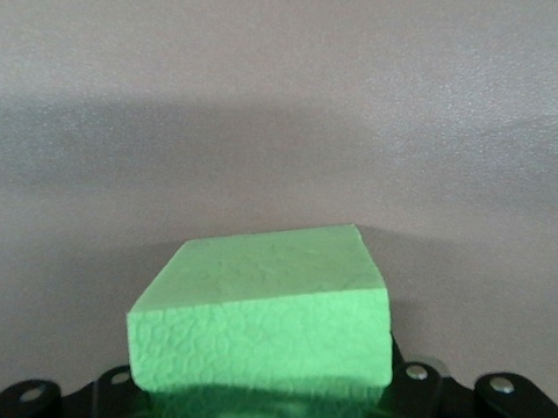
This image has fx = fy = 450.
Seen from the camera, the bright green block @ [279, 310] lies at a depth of 0.105 m.
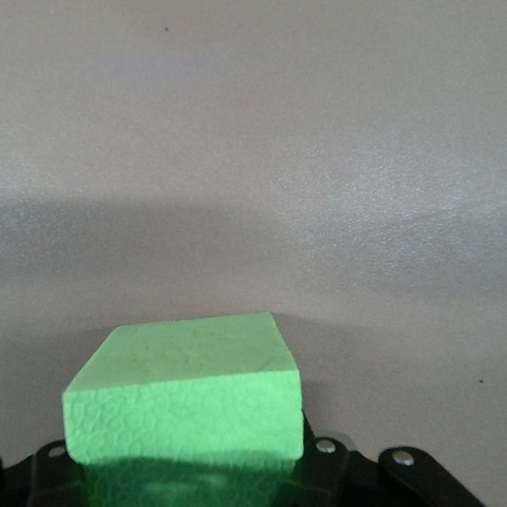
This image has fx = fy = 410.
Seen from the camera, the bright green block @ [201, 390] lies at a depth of 0.106 m.
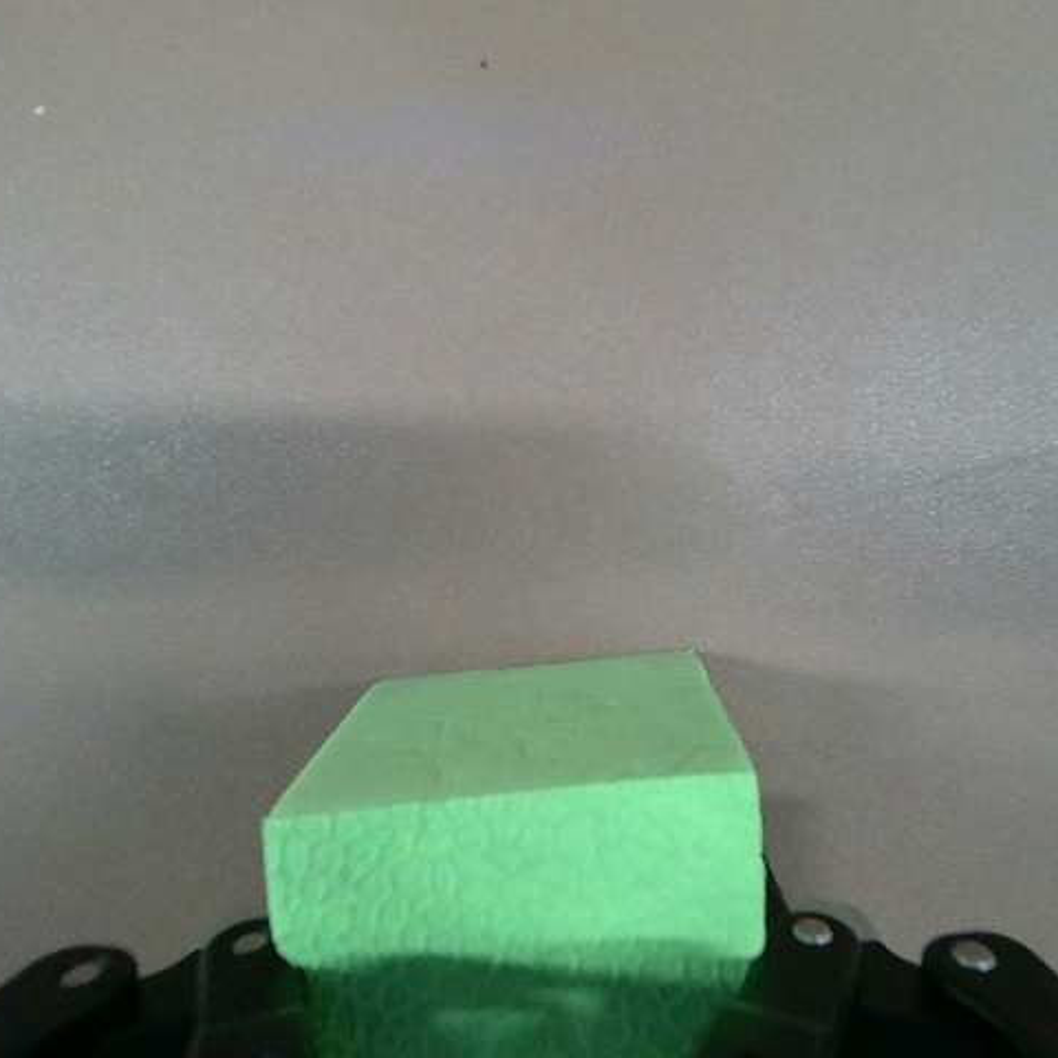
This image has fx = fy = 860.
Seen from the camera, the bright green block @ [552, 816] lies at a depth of 0.106 m.
